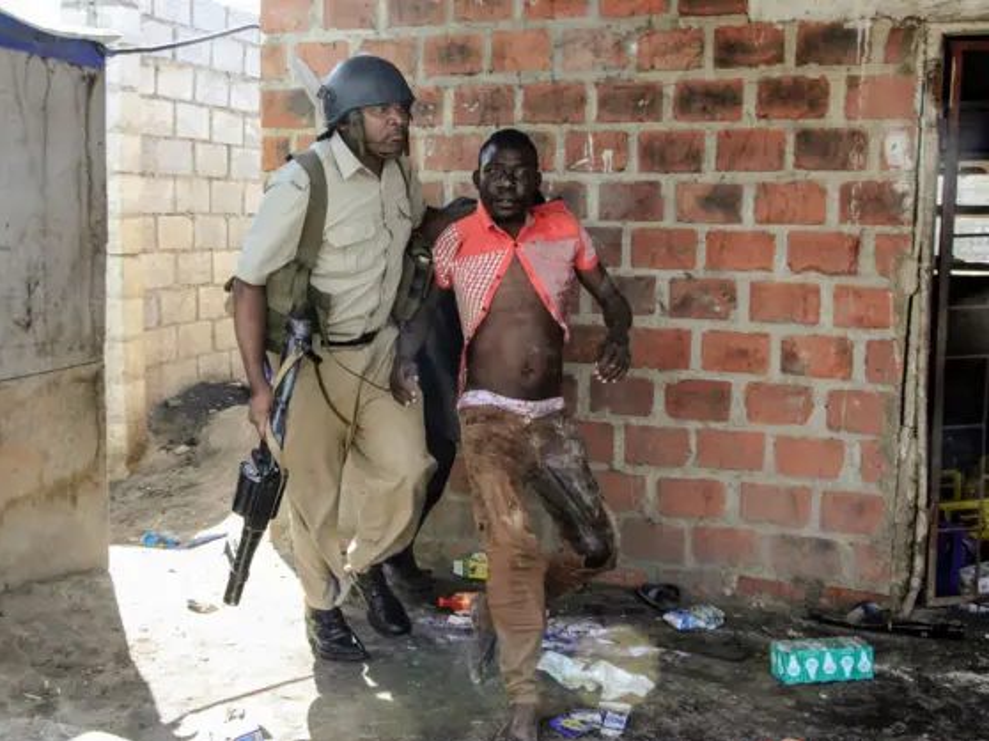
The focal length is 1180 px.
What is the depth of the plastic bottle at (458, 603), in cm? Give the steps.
Endpoints: (437, 602), (477, 595)
Real size ≈ 14.7 cm
Apparent size = √((477 - 437)² + (602 - 595)²) = 41 px
Distance = focal length · real size / apparent size = 1180 · 14.7 / 41 = 423.1 cm
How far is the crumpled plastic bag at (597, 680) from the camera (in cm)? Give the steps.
Endpoints: (541, 658), (647, 697)
Real size ≈ 34.9 cm
Apparent size = √((647 - 541)² + (697 - 658)²) = 113 px
Distance = focal length · real size / apparent size = 1180 · 34.9 / 113 = 364.4 cm
